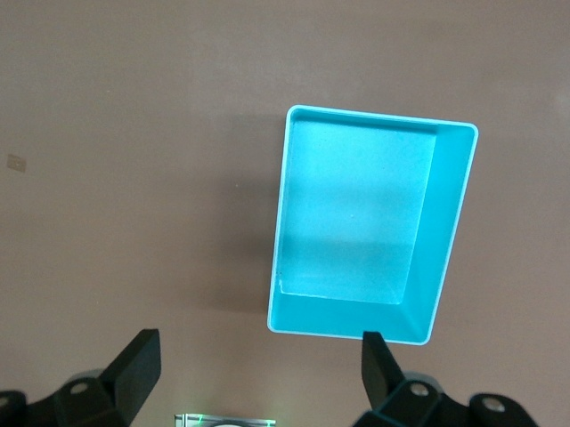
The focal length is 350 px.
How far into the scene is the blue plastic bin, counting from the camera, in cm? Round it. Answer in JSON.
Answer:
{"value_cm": 56}
